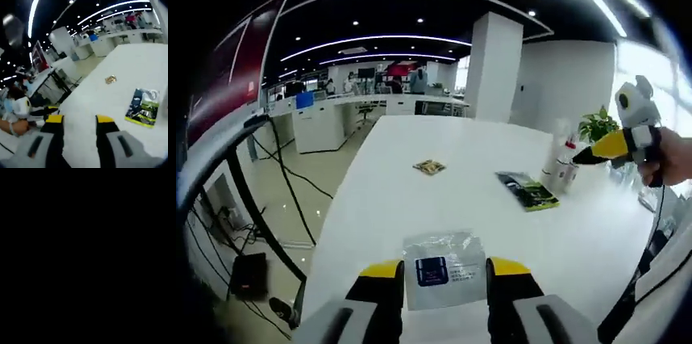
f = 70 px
Of pixel x=119, y=118 and the gold sachet at x=110, y=79, the one with the larger depth is the gold sachet at x=110, y=79.
Of pixel x=84, y=24 and pixel x=22, y=104, the one with the larger depth is pixel x=84, y=24.
Of pixel x=83, y=70 and pixel x=73, y=33, the one with the larger depth is pixel x=73, y=33.
Of pixel x=107, y=52 and pixel x=82, y=97, the one with the larger depth is pixel x=107, y=52.
